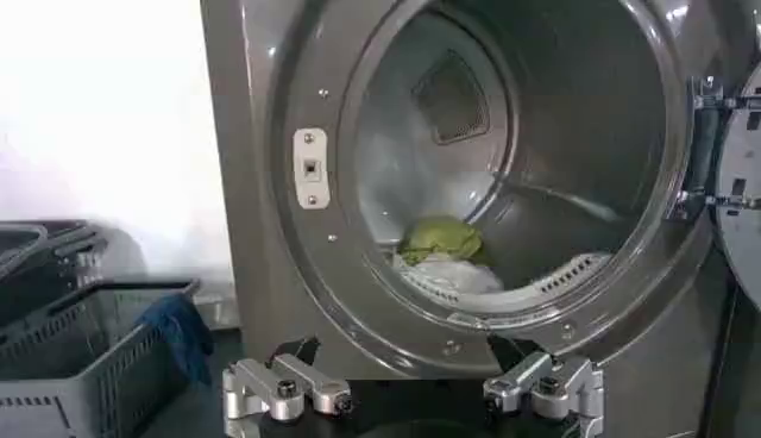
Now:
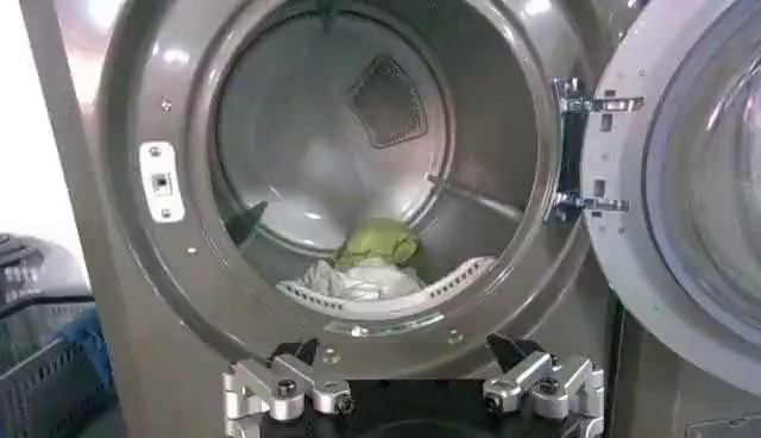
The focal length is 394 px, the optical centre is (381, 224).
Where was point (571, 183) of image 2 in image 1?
[694, 182]
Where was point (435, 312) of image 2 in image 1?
[550, 307]
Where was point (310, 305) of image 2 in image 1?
[432, 296]
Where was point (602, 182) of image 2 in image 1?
[741, 181]
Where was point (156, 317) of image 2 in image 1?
[298, 308]
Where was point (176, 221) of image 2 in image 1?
[321, 208]
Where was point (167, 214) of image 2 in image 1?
[312, 201]
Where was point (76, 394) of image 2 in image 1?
[154, 381]
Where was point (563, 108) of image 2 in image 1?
[696, 106]
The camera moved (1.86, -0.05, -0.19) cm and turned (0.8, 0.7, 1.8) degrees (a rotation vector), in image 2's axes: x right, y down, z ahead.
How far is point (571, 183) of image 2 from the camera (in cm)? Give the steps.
Match in image 1: (694, 182)
Lens distortion: small
With the camera's turn undone = (694, 182) rotated by (-0.8, -0.7, -1.8) degrees = (684, 178)
Disparity in x = 684 - 571 = 113 px
Pixels from centre = 684 - 381 = 303 px
Depth = (focal length * move right - pixels from centre * move ahead) / disparity = (394 * 1.86 - 303 * (-0.19)) / 113 = (732.84 - (-57.57)) / 113 = 790.41 / 113 = 7.0 cm
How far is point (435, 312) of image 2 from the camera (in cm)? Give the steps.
Match in image 1: (550, 307)
Lens distortion: small
With the camera's turn undone = (550, 307) rotated by (-0.8, -0.7, -1.8) degrees = (547, 307)
Disparity in x = 547 - 435 = 112 px
Pixels from centre = 547 - 381 = 166 px
Depth = (focal length * move right - pixels from centre * move ahead) / disparity = (394 * 1.86 - 166 * (-0.19)) / 112 = (732.84 - (-31.54)) / 112 = 764.38 / 112 = 6.8 cm
